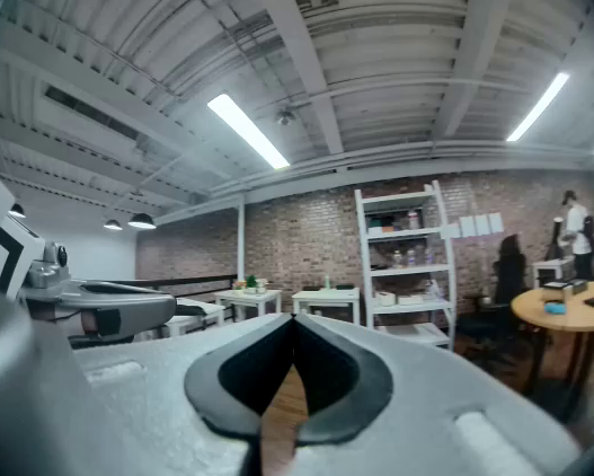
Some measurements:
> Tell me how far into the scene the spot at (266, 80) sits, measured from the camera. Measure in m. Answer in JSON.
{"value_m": 1.32}
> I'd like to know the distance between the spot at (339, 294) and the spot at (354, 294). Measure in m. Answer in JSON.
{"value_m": 0.20}
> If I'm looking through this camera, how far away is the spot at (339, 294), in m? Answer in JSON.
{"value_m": 2.10}
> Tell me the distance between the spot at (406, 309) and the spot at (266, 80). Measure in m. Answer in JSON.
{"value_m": 2.89}
